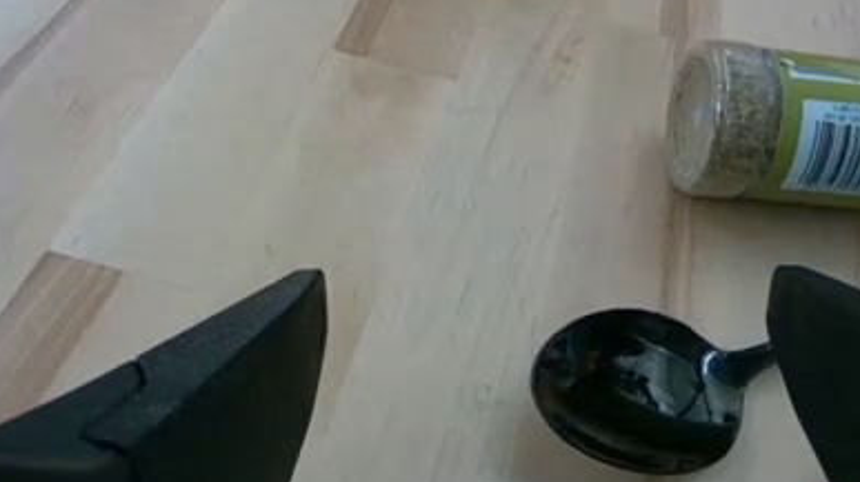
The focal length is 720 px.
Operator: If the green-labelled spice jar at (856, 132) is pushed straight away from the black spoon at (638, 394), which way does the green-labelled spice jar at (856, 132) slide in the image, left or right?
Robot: right
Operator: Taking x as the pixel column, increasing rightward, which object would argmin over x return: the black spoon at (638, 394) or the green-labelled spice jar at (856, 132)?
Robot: the black spoon
